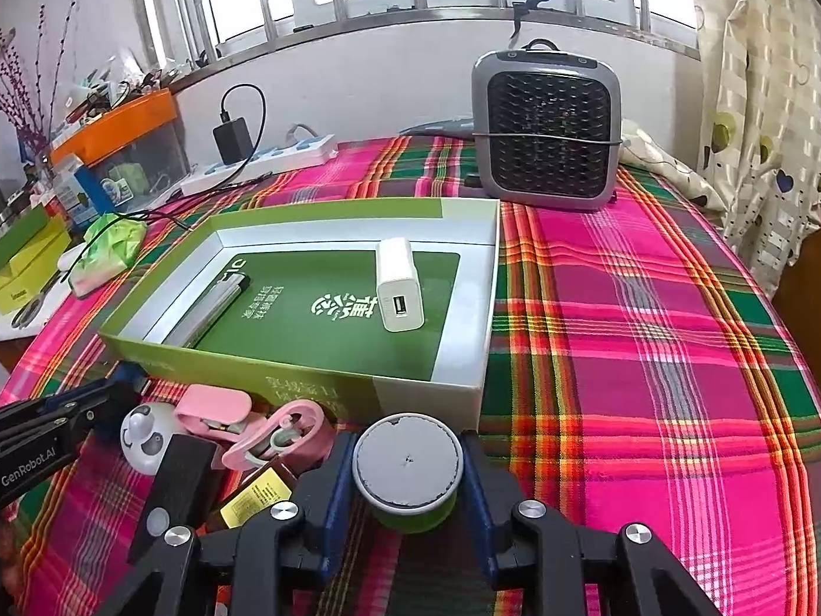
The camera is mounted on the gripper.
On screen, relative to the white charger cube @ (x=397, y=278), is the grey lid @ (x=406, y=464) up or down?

Down.

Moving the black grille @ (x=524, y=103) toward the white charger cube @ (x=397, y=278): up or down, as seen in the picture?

Down.

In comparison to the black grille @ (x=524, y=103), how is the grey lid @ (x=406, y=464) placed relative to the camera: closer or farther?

Closer.

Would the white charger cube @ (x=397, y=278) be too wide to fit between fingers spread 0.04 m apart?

No.

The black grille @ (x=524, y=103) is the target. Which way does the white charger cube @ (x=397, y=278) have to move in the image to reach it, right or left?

Right.

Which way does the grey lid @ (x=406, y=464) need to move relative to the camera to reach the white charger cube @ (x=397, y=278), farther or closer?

Farther.

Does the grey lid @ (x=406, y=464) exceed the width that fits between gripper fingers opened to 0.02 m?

Yes.

